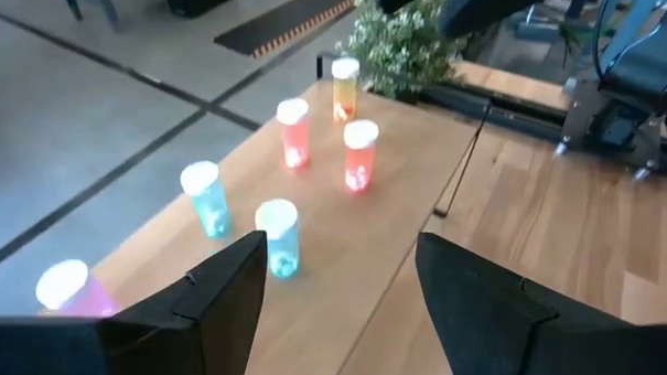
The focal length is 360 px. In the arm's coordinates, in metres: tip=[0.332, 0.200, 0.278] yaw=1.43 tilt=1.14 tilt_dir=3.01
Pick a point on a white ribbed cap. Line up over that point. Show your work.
White ribbed cap: at (63, 279)
Going straight down, the gripper lands: below the image
Error right in the image ≈ -0.154 m
Error up in the image ≈ 0.040 m
Image right, in the arm's axes = (cos(yaw), sin(yaw)) = (cos(1.43), sin(1.43)) = (0.140, 0.990)
Image up, in the arm's axes = (-sin(yaw), cos(yaw)) = (-0.990, 0.140)
Move = error right * image right + error up * image up = -0.154 * (0.140, 0.990) + 0.040 * (-0.990, 0.140) = (-0.061, -0.147) m
New position = tip + move = (0.332, 0.200) + (-0.061, -0.147) = (0.271, 0.053) m
Distance to move = sqrt((-0.061)^2 + (-0.147)^2) = 0.159 m
Lined up before moving (within 0.02 m)? 0.159 >= 0.02, so no
